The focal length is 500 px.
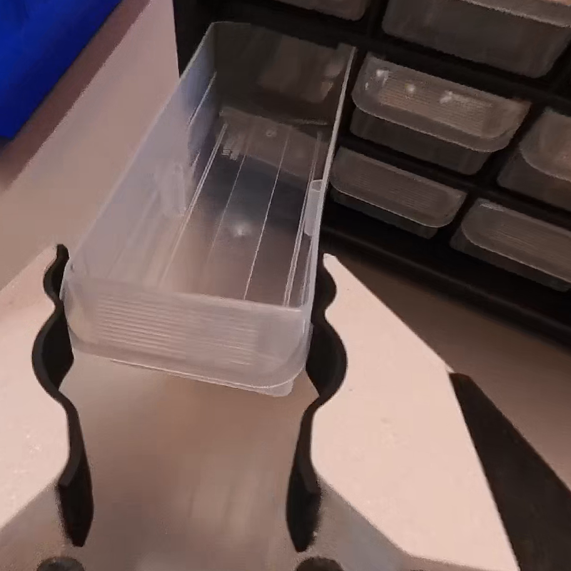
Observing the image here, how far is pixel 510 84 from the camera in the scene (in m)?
0.180

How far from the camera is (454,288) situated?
25.9 centimetres

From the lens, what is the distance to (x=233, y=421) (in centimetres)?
22.7

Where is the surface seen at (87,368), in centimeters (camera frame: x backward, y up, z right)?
(-22.8, -4.0, -9.8)

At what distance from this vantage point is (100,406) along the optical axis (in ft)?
0.723

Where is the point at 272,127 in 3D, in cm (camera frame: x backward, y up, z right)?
(-20.4, 6.2, -0.9)

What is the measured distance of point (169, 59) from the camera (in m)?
0.329

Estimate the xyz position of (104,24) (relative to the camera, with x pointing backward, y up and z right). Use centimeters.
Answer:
(-33.9, 18.3, -13.2)

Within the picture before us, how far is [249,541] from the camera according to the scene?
0.675 feet

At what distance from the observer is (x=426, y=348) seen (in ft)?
0.333

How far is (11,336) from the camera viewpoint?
88 millimetres

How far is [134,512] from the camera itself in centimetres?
20.3
